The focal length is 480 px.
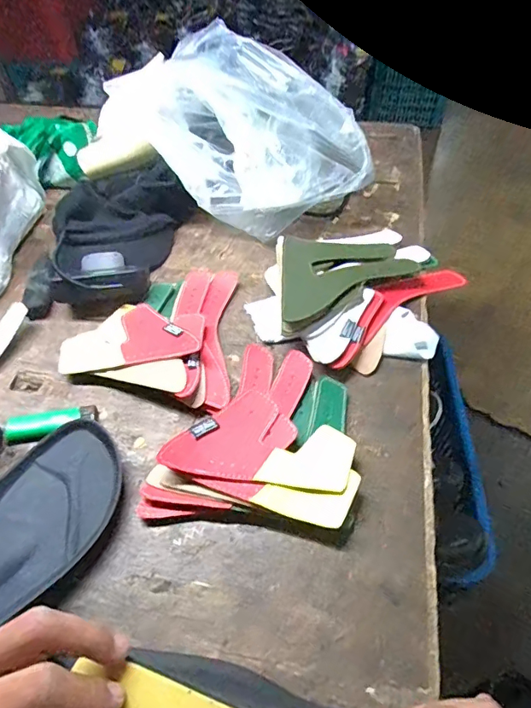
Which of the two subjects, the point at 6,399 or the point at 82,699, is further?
the point at 6,399

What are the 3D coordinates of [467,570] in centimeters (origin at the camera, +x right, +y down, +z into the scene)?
(29.8, 32.0, 70.2)

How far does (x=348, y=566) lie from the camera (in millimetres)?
358

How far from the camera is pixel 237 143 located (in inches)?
22.04

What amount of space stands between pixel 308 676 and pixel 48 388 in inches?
13.52

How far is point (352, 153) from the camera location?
0.57m

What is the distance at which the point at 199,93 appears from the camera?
0.61m

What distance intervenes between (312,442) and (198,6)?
1.97 metres

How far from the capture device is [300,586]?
1.148ft

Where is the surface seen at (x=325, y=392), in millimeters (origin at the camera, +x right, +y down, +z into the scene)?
(57, 37, 447)

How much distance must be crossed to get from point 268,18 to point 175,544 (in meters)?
2.01

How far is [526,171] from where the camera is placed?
1.77 m

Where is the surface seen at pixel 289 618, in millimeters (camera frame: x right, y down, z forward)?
(17, 187, 336)

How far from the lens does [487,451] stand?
3.845 ft

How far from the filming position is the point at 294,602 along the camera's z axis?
0.34 meters

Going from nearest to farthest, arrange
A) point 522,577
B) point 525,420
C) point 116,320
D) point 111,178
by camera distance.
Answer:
1. point 116,320
2. point 111,178
3. point 522,577
4. point 525,420

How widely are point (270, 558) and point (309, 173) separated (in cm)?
41.5

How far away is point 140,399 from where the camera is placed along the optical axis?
1.515 feet

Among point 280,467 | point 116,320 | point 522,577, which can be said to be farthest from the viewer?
point 522,577

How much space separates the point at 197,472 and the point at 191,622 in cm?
10.5

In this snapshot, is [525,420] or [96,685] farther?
[525,420]

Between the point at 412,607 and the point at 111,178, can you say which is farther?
the point at 111,178

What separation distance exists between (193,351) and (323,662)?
27.6 cm
